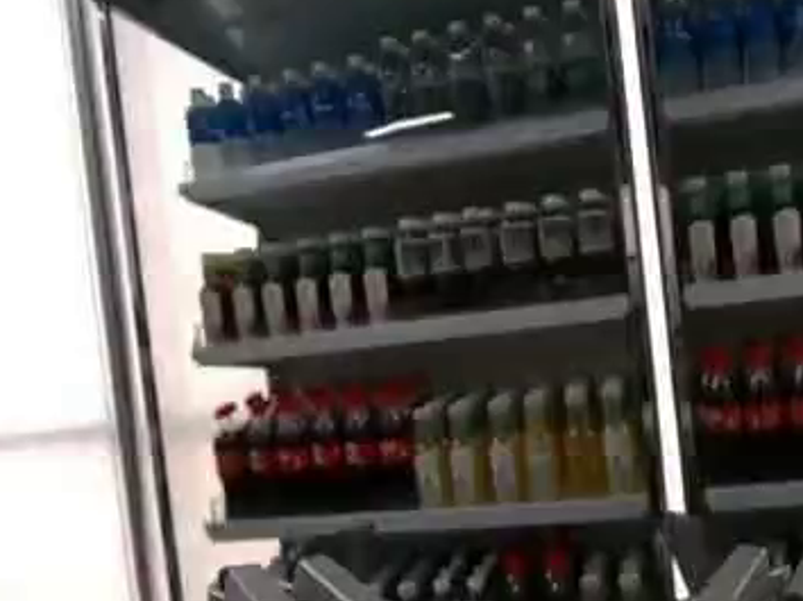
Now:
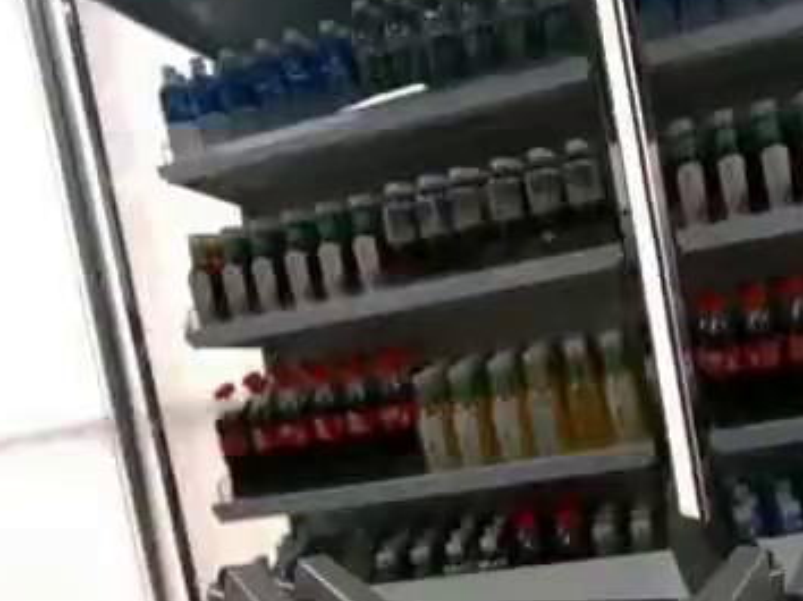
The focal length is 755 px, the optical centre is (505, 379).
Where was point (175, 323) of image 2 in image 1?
[183, 340]
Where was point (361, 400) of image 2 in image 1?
[361, 430]
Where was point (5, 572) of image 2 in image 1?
out of view
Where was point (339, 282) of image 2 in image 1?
[347, 311]
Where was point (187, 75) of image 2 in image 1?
[215, 98]
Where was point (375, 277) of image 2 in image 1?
[383, 309]
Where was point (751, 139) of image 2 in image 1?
[765, 201]
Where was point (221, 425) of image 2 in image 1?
[219, 443]
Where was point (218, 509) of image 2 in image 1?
[211, 528]
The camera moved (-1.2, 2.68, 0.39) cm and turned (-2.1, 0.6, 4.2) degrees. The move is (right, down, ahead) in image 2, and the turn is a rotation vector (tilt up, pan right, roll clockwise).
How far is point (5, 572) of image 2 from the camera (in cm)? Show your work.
In image 1: out of view, so can't triangulate
Depth ≈ 248.5 cm
